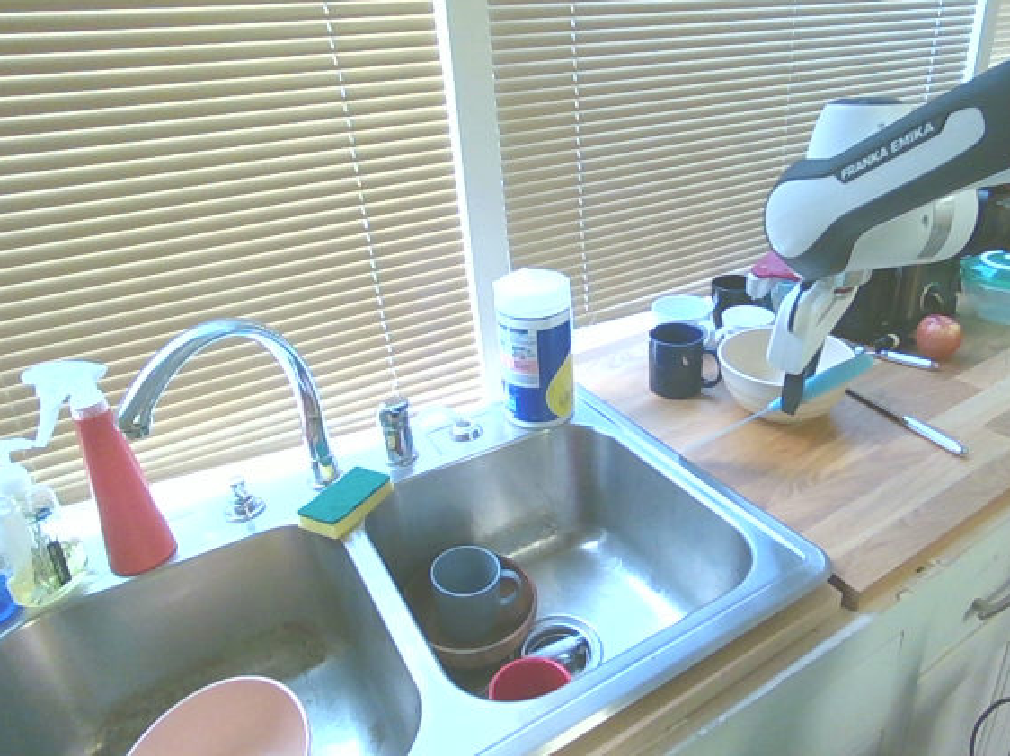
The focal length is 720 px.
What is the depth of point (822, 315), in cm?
72.6
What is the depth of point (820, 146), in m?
0.662
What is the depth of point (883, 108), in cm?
62.5
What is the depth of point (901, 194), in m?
0.491
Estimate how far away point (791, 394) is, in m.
0.797
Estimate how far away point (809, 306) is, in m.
0.676
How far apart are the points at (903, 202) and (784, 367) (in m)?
0.242
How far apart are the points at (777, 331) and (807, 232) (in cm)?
15.1
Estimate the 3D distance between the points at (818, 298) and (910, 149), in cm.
22.8
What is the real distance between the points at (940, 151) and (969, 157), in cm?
2.1
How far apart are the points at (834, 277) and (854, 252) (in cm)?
13.9
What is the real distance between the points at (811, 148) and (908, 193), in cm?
20.3
